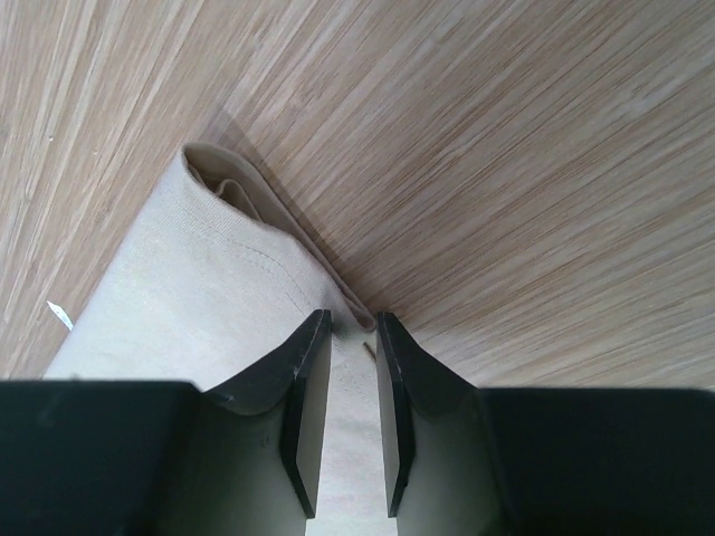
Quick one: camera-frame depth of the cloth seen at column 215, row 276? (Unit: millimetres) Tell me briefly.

Somewhere near 173 millimetres.

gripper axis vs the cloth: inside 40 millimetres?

no

